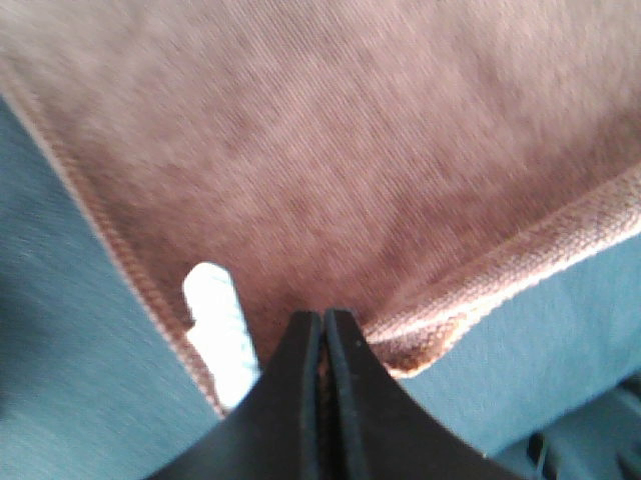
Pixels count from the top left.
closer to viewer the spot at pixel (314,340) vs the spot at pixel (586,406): spot at pixel (314,340)
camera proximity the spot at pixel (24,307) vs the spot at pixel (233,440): spot at pixel (233,440)
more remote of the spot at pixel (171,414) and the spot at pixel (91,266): spot at pixel (171,414)
